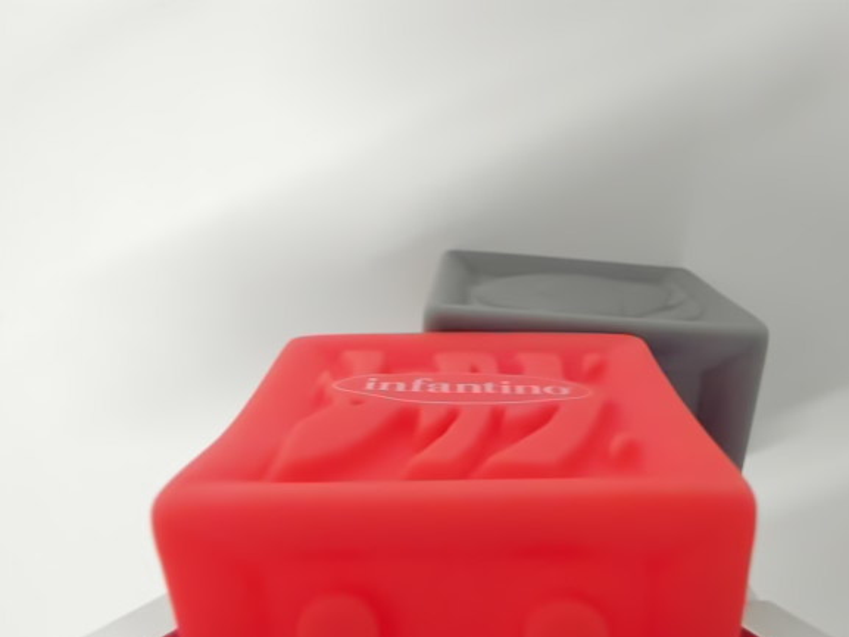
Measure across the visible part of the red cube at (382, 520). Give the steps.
Real size ≈ 5.4 cm
Opposite edges: (155, 520), (754, 520)
Size in the image = 754 − 155 = 599 px
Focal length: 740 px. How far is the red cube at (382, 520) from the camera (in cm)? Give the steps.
Distance from the camera = focal length × real size / size in the image = 740 × 5.4 / 599 = 6.7 cm
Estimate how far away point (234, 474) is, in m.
0.071
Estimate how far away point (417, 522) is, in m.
0.067
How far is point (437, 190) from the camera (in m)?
0.159
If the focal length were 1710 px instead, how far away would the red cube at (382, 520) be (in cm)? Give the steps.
Distance from the camera = focal length × real size / size in the image = 1710 × 5.4 / 599 = 15.4 cm
